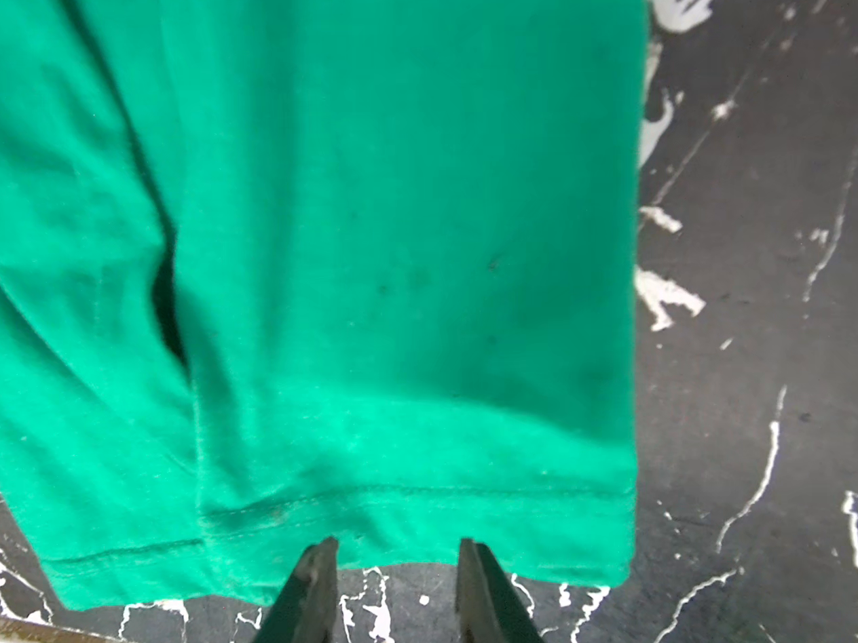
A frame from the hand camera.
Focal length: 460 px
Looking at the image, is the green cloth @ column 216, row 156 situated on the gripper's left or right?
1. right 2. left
2
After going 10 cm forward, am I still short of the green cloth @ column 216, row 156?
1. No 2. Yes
1
